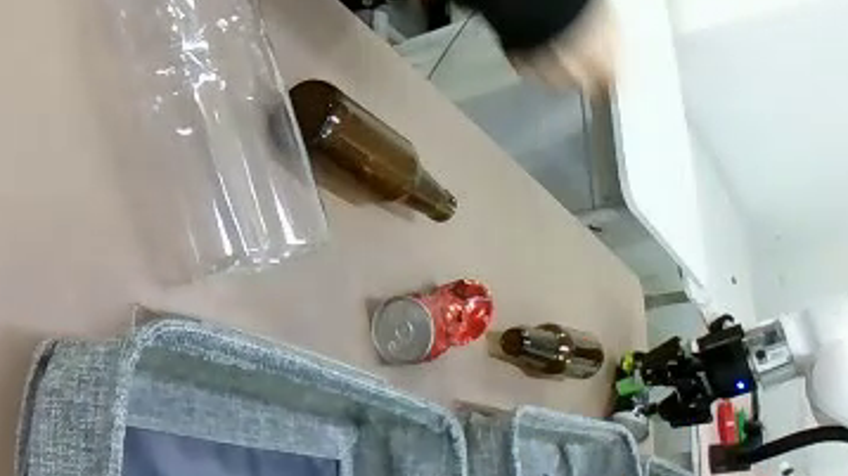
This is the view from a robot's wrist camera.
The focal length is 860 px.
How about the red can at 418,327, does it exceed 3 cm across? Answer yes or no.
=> yes
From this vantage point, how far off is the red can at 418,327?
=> The camera is 61.3 cm from the red can at 418,327.
